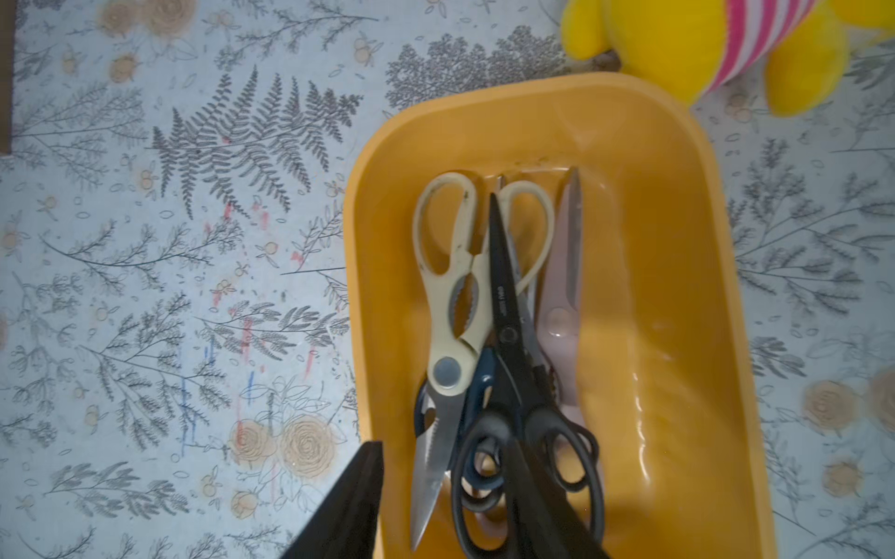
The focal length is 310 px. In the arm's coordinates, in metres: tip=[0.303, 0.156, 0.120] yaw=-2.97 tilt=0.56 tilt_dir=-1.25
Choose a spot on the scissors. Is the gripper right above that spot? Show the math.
Scissors: pixel (455, 354)
Spot straight below the gripper: (457, 393)
Offset right in the picture ≈ -0.002 m
Offset up in the picture ≈ 0.020 m
Picture right, in the arm's axes = (cos(yaw), sin(yaw)) = (cos(-2.97), sin(-2.97)) = (-0.985, -0.171)
Picture up, in the arm's axes = (-sin(yaw), cos(yaw)) = (0.171, -0.985)
Move = offset right × picture right + offset up × picture up = -0.002 × (-0.985, -0.171) + 0.020 × (0.171, -0.985) = (0.005, -0.019) m
Goal = tip + move = (0.303, 0.156) + (0.005, -0.019) = (0.308, 0.137) m
Length of the move = √(0.005² + (-0.019)²) = 0.01965 m
Lined up (within 0.02 m)? 0.01965 < 0.02, so yes
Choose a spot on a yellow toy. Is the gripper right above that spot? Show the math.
Yellow toy: pixel (682, 43)
Spot straight below the gripper: (457, 393)
Offset right in the picture ≈ 0.099 m
Offset up in the picture ≈ 0.152 m
Picture right, in the arm's axes = (cos(yaw), sin(yaw)) = (cos(-2.97), sin(-2.97)) = (-0.985, -0.171)
Picture up, in the arm's axes = (-sin(yaw), cos(yaw)) = (0.171, -0.985)
Move = offset right × picture right + offset up × picture up = 0.099 × (-0.985, -0.171) + 0.152 × (0.171, -0.985) = (-0.072, -0.167) m
Goal = tip + move = (0.303, 0.156) + (-0.072, -0.167) = (0.231, -0.011) m
Length of the move = √((-0.072)² + (-0.167)²) = 0.182 m
Lined up (within 0.02 m)? 0.182 ≥ 0.02, so no
